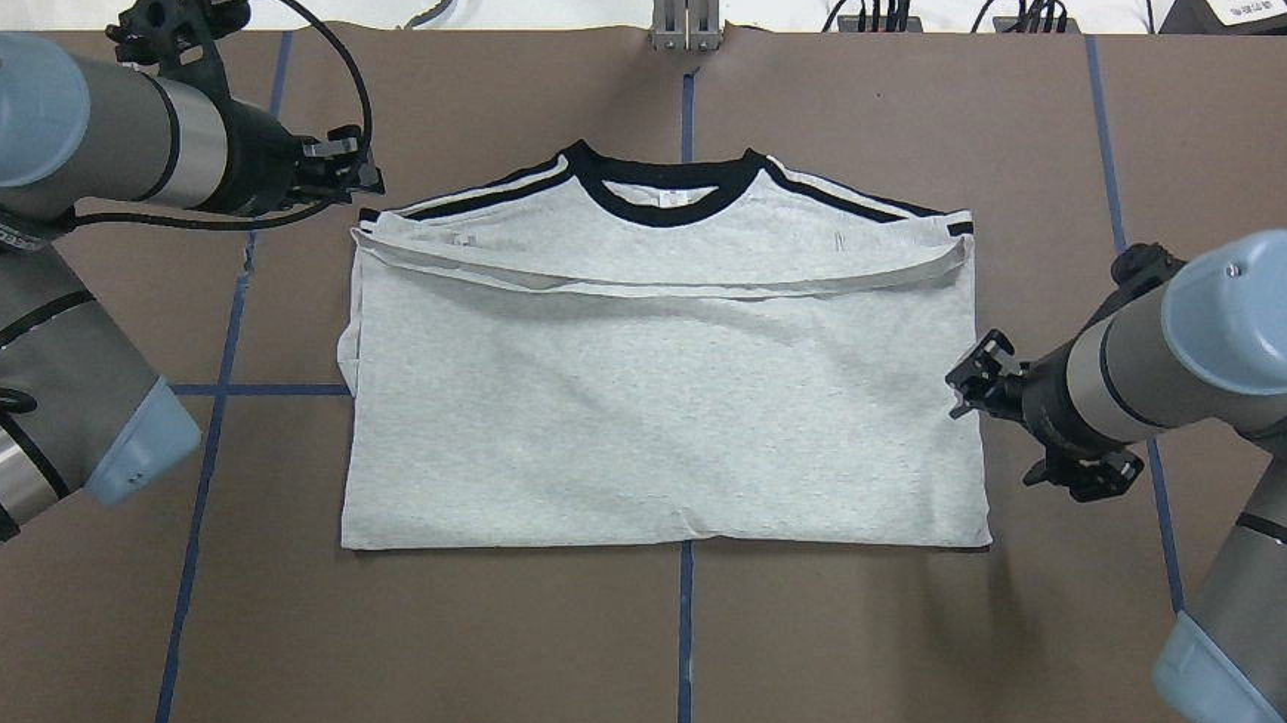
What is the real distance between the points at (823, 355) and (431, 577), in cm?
38.1
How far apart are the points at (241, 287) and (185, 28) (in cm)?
31.8
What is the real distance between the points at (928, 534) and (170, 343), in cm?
67.7
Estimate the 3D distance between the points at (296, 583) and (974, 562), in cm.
54.9
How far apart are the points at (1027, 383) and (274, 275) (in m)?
0.666
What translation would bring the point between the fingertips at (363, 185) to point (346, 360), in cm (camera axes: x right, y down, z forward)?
-3.5, 12.9, 6.3
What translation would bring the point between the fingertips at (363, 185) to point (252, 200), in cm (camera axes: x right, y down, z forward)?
-2.3, 5.6, -14.7
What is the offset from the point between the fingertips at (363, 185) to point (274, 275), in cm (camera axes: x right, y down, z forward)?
-11.8, 4.5, 11.3
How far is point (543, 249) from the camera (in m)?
0.931
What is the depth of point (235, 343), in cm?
91.0
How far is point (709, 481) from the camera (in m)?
0.858
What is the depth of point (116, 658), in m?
0.811
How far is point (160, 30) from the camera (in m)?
0.644
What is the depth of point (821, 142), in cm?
99.1
